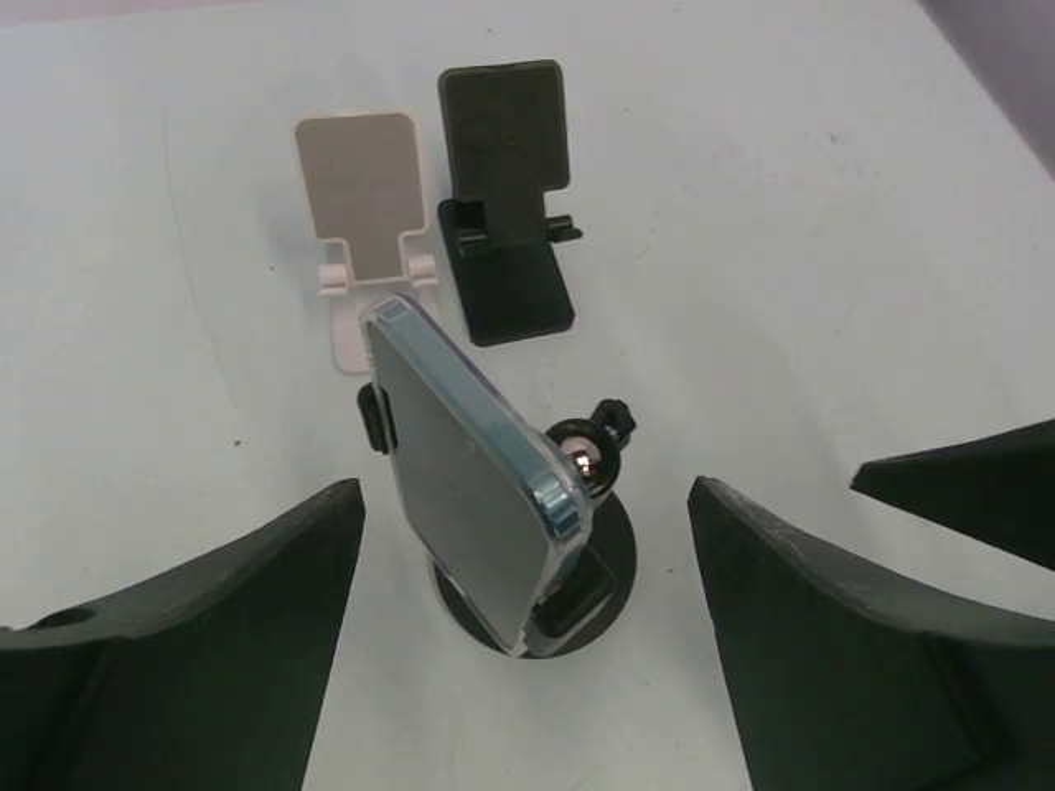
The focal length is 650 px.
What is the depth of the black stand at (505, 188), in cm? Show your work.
Physical size ≈ 15.6 cm
Opposite edges: (491, 66), (523, 337)
Size in pixels = √((523 − 491)² + (337 − 66)²) = 273 px
Distance from the camera = focal length × physical size ÷ size in pixels = 650 × 15.6 ÷ 273 = 37.1 cm
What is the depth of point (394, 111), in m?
0.323
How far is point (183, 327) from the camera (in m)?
0.393
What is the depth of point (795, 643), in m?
0.088
